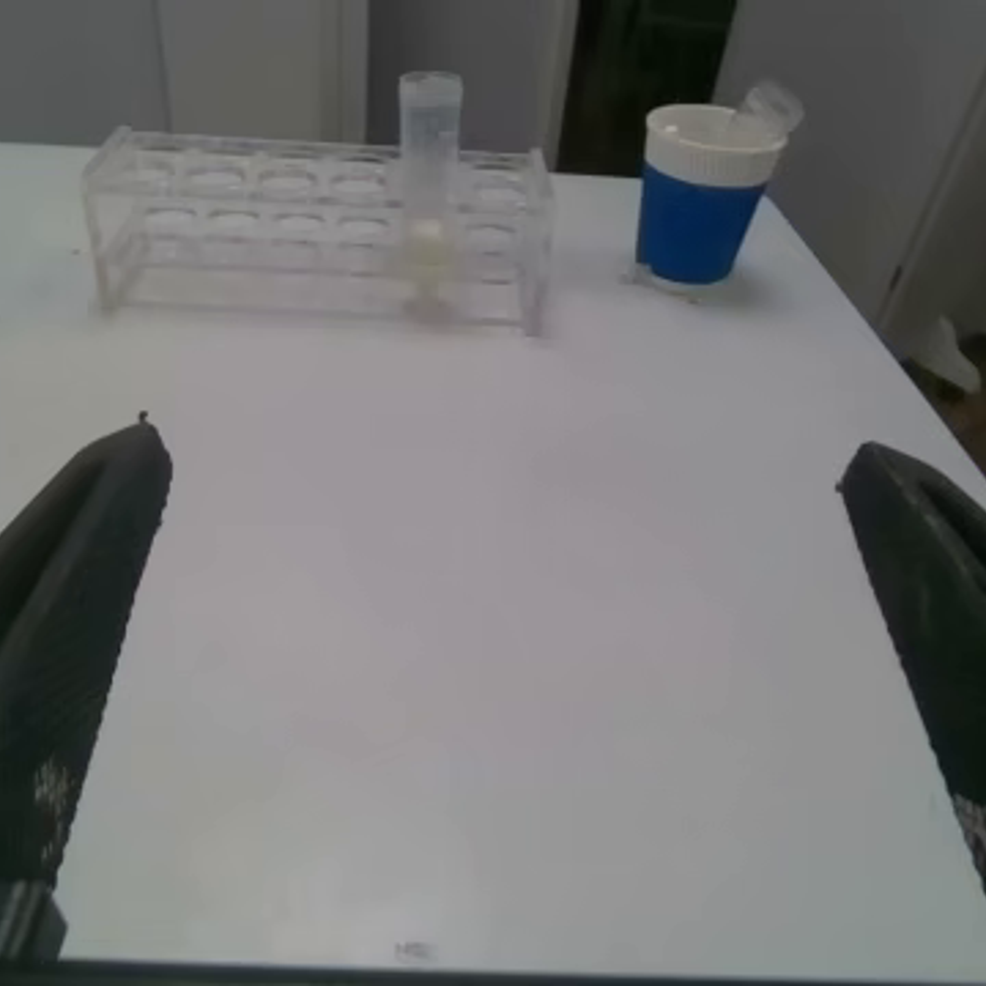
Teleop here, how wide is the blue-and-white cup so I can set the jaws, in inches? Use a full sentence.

The width of the blue-and-white cup is 2.6 in.

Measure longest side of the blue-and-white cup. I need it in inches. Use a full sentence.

From one end to the other, the blue-and-white cup is roughly 3.9 in.

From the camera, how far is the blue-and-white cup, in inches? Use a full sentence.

In camera coordinates, the blue-and-white cup has a depth of 18.6 in.

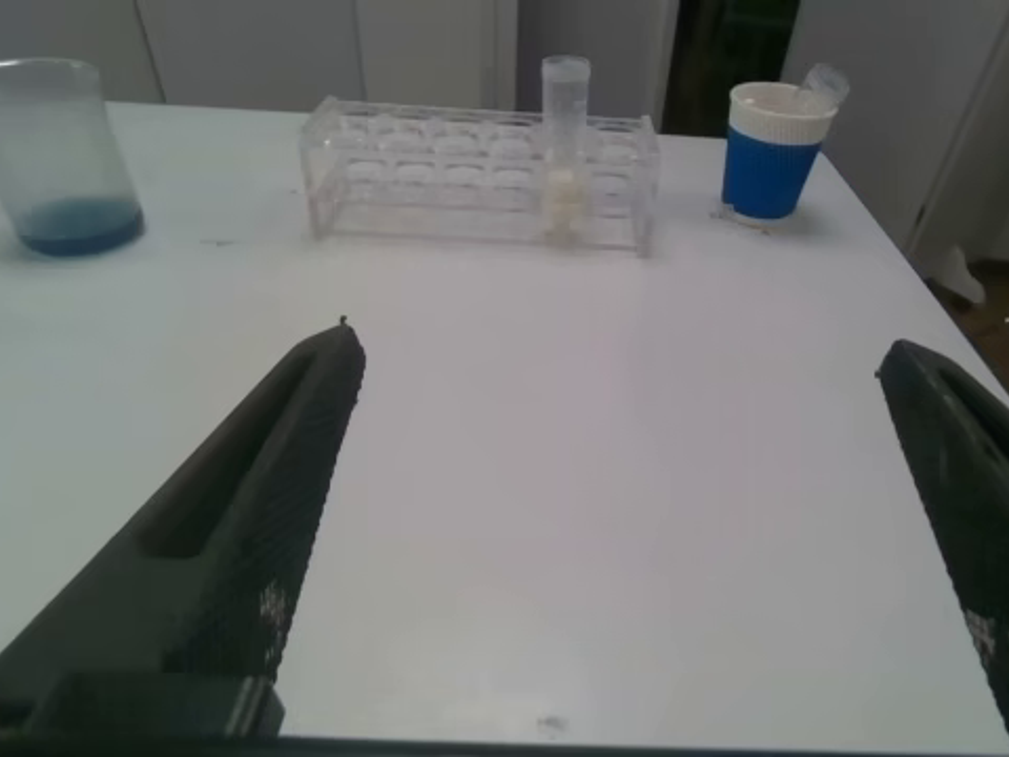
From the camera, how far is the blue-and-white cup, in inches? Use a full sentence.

In camera coordinates, the blue-and-white cup has a depth of 19.2 in.

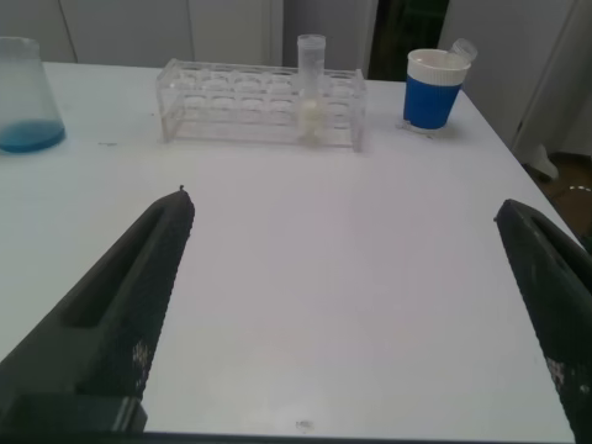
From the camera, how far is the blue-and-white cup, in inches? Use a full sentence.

In camera coordinates, the blue-and-white cup has a depth of 20.3 in.

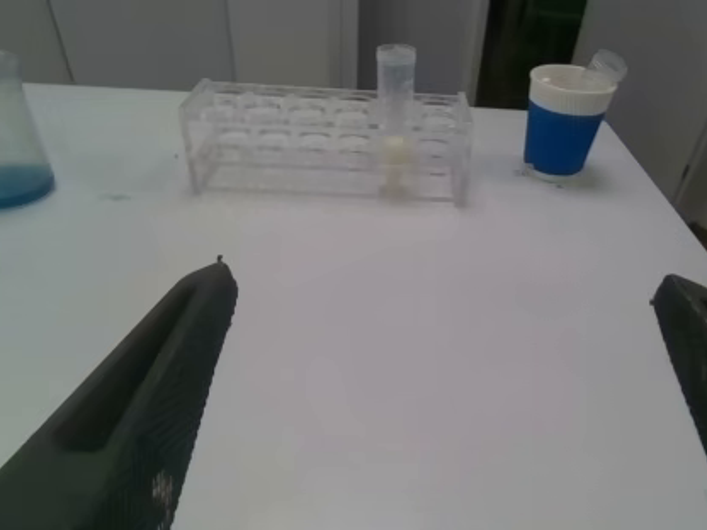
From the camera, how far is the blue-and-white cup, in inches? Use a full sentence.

In camera coordinates, the blue-and-white cup has a depth of 18.7 in.

